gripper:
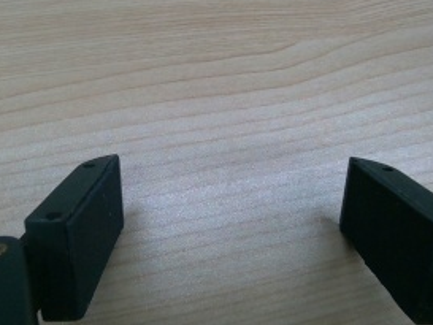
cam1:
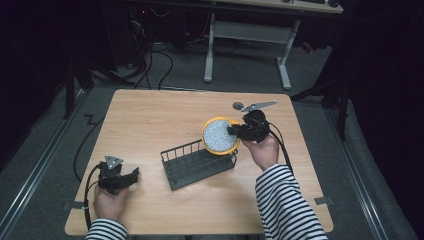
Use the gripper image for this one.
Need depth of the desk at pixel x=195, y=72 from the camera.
5.5 inches
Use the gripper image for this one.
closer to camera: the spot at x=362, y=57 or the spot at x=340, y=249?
the spot at x=340, y=249
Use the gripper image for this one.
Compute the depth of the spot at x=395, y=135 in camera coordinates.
5.1 inches
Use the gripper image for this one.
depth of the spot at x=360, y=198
3.5 inches
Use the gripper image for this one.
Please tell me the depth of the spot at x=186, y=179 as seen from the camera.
4.6 inches
